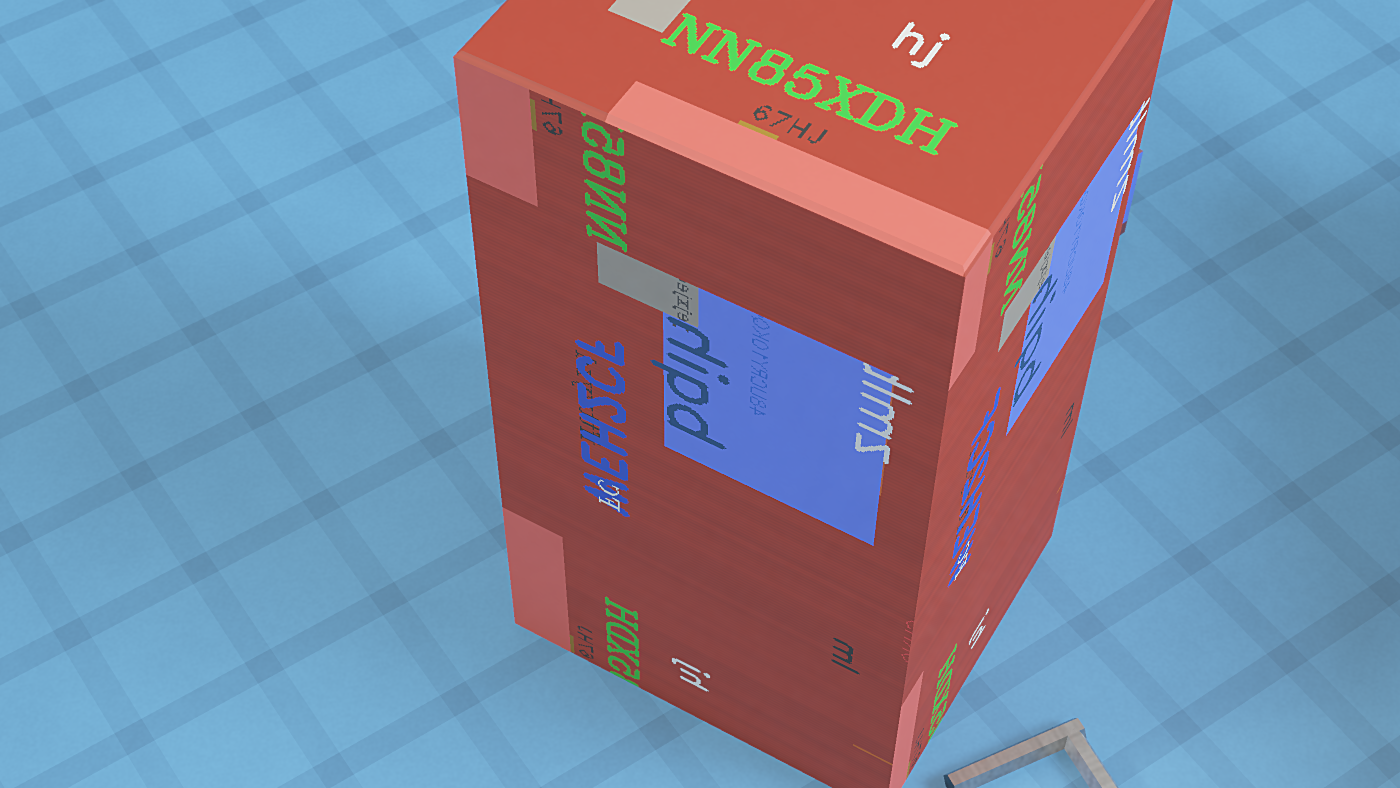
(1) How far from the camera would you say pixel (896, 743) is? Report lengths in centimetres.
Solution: 34.2cm
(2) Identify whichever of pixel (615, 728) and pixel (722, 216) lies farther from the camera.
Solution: Pixel (615, 728)
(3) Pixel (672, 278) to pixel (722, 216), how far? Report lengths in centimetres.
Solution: 1.7cm
